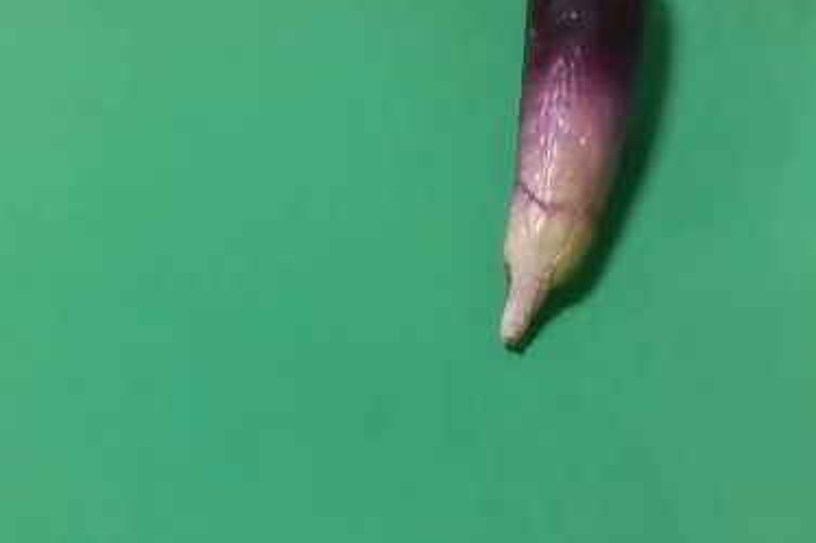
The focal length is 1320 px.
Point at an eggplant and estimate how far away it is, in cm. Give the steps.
Location: (579, 90)
Edge pixels: (520, 117), (624, 127)
Size in the image = √((624 - 520)² + (127 - 117)²) = 104 px
Real size ≈ 3.2 cm
Depth = focal length × real size / size in the image = 1320 × 3.2 / 104 = 40.6 cm
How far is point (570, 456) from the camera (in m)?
0.379
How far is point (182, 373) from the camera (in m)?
0.401
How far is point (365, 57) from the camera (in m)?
0.468
